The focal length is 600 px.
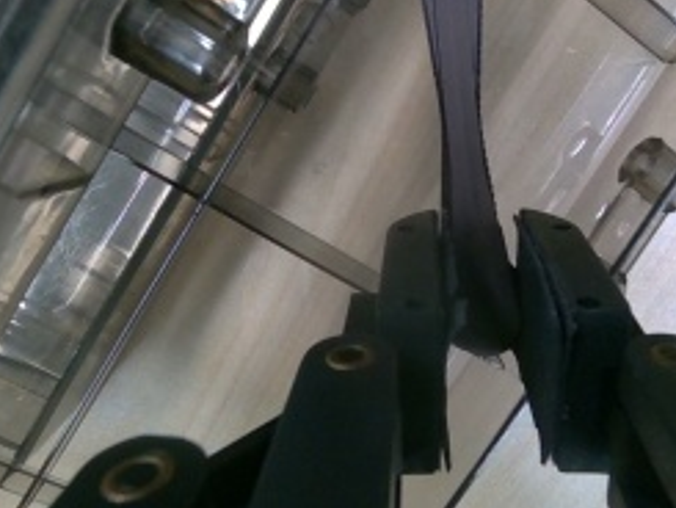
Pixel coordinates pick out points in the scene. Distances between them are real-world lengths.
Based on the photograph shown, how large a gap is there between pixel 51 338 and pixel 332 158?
8.6cm

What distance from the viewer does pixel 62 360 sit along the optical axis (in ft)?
0.554

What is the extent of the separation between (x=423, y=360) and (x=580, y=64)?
0.358 feet

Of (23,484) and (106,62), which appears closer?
(106,62)

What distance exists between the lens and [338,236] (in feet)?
0.527

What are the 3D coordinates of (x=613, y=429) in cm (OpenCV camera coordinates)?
(3.6, 2.3, 7.4)

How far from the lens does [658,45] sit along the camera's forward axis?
0.480 ft

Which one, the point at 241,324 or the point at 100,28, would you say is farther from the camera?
the point at 241,324

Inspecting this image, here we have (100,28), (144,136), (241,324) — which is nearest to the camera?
(100,28)

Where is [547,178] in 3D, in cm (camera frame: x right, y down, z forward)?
(5.7, -2.1, 15.6)

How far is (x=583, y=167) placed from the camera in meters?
0.155

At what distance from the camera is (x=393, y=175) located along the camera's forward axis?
15.6cm

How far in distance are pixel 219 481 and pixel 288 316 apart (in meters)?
0.102

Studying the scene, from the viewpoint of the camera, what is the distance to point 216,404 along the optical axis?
173 mm

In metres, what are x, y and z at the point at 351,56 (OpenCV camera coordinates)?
(0.004, -0.049, 0.149)

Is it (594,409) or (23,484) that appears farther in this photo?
(23,484)

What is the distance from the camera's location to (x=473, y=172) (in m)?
0.089

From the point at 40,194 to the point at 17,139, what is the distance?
0.013 m

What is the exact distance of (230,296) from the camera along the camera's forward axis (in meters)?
0.165

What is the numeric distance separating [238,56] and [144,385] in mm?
124

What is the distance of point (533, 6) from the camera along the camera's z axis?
0.145m

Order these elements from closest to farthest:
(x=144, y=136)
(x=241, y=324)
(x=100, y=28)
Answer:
1. (x=100, y=28)
2. (x=144, y=136)
3. (x=241, y=324)
